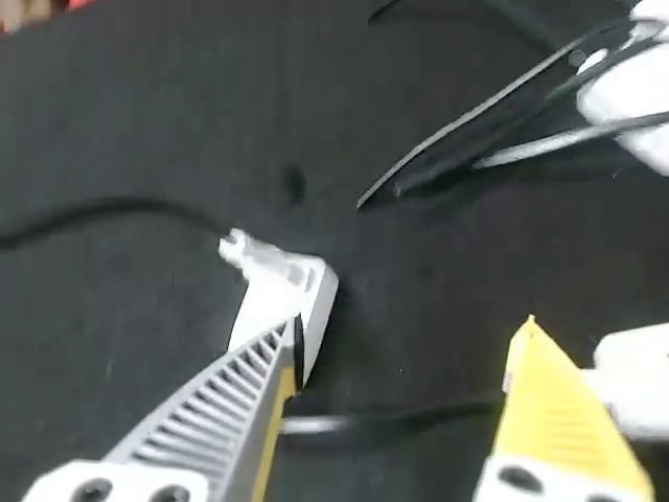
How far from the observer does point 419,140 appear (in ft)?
0.680

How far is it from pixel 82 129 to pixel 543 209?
258 mm

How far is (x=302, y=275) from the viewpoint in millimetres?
170

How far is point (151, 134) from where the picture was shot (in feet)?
0.870

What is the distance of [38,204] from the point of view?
0.269 metres

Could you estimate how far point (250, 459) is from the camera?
3.33 inches

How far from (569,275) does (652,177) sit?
48mm

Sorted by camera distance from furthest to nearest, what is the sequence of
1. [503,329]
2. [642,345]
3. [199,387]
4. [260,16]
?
1. [260,16]
2. [503,329]
3. [642,345]
4. [199,387]

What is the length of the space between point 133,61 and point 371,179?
7.56 inches

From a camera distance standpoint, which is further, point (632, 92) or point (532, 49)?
point (532, 49)

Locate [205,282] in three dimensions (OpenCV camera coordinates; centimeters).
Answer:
(-5.2, 1.7, 21.0)

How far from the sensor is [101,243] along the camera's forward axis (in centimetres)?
24.1

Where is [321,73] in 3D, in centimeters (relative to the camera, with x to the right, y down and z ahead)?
(-0.1, -8.8, 24.5)

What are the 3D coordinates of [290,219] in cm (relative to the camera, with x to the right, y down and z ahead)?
(-1.4, -1.1, 21.0)

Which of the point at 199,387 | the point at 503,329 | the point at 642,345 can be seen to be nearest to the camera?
the point at 199,387

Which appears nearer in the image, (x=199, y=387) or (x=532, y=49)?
(x=199, y=387)

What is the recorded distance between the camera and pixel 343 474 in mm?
158

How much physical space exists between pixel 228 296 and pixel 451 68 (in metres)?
0.144

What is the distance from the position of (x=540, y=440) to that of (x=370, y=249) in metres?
0.115

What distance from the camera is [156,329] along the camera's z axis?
0.207 m

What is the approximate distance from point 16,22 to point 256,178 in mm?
299

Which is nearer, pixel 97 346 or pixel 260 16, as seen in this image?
pixel 97 346

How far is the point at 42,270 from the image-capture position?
0.806 ft
